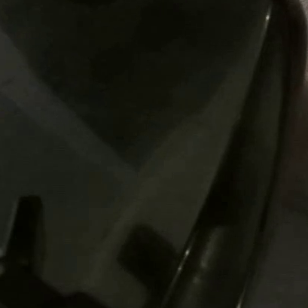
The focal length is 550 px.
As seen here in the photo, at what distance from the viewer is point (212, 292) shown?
0.180 metres

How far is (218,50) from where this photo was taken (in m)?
0.188

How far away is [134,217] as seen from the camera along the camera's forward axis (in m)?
0.185

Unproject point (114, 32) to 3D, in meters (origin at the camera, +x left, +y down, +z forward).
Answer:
(0.015, -0.046, 0.211)

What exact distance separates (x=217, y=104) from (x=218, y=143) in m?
0.013

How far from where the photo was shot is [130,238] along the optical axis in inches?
7.21

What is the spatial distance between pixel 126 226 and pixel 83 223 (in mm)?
17

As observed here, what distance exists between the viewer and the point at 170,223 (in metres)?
0.180

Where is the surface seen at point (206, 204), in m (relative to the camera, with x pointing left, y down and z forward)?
(-0.016, 0.016, 0.178)

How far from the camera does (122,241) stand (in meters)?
0.184

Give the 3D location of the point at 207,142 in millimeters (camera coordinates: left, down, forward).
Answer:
(-17, -4, 182)

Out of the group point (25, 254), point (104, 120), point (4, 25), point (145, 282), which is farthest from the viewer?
point (4, 25)

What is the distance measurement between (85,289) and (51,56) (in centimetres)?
9.6

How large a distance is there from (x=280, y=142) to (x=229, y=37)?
3.8cm

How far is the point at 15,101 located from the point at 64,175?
46 mm

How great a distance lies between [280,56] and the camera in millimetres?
184

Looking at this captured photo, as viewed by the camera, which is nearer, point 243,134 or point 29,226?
point 29,226

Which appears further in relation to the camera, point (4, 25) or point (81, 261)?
point (4, 25)

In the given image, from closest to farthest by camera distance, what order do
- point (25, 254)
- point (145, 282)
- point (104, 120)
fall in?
point (25, 254) → point (145, 282) → point (104, 120)

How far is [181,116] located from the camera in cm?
18.7

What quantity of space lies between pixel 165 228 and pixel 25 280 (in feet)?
0.254

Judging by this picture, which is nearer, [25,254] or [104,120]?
[25,254]

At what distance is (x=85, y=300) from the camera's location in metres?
0.096
